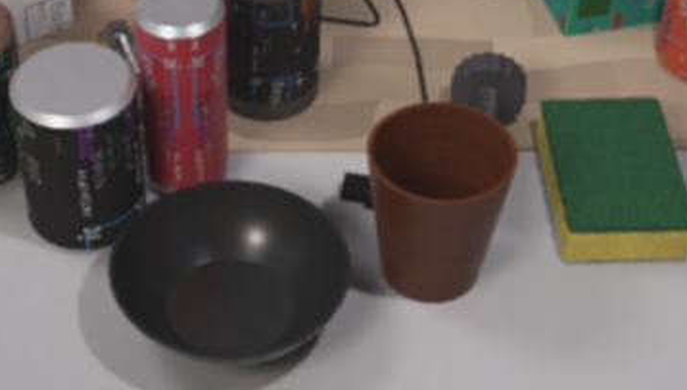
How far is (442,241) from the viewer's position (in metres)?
0.884

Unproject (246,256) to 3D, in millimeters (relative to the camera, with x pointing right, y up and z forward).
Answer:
(-58, -37, 946)

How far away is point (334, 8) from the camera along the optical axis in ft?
3.688

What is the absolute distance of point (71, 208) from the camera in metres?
0.920

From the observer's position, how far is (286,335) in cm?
90.2

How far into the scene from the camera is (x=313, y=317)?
2.953ft

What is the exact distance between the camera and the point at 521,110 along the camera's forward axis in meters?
1.027

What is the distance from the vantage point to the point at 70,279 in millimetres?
936

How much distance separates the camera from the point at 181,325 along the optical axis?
0.908m

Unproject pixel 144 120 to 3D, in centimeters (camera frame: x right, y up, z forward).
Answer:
(-12.0, 4.6, 95.3)

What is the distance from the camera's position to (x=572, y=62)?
1.088 m

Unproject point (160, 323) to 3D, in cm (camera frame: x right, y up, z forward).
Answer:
(-10.5, -7.4, 90.2)
